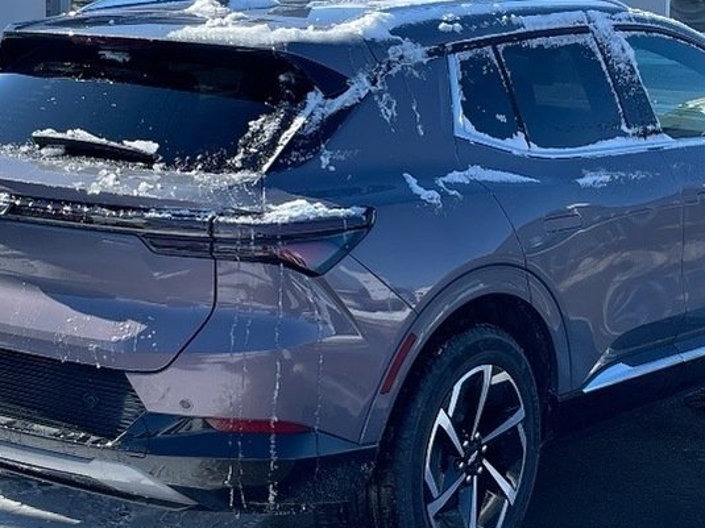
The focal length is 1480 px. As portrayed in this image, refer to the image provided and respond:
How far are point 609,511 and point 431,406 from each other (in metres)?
1.20

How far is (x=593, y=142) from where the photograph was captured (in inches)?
197

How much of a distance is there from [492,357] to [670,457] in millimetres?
1567

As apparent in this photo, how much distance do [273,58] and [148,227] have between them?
682 millimetres

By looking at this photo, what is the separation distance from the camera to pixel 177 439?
3955mm

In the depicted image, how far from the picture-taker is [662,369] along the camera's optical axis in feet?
17.3

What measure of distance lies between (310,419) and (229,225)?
57cm

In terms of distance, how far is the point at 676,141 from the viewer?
5.37 m

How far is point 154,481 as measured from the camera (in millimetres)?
3988

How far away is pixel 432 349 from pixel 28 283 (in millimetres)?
1171

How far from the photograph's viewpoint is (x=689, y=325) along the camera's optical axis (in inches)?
213

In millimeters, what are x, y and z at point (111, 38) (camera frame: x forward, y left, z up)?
(4523, 741, 692)

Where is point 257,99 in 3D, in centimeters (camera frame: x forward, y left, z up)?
(424, 27, 47)

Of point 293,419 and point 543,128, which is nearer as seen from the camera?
point 293,419

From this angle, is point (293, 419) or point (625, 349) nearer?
point (293, 419)

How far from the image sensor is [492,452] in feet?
15.2

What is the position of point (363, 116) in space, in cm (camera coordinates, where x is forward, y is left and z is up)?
(427, -3, 43)

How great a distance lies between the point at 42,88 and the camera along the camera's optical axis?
15.1ft

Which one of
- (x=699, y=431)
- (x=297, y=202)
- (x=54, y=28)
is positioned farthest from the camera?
(x=699, y=431)

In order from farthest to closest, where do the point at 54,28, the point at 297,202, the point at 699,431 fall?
the point at 699,431 > the point at 54,28 > the point at 297,202

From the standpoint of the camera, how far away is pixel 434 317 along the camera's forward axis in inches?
166

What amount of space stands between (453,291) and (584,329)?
77 centimetres
